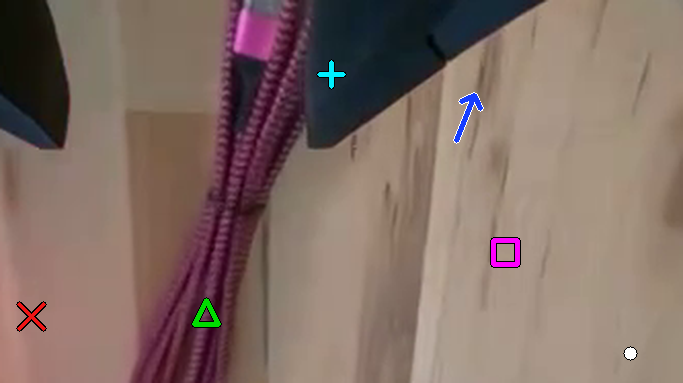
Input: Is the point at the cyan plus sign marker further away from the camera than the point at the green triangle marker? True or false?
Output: False.
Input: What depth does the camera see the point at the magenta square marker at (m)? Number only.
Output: 0.191
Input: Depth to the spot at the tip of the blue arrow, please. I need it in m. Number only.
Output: 0.179
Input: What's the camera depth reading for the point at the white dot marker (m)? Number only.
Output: 0.195
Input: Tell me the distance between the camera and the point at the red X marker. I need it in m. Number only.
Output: 0.214
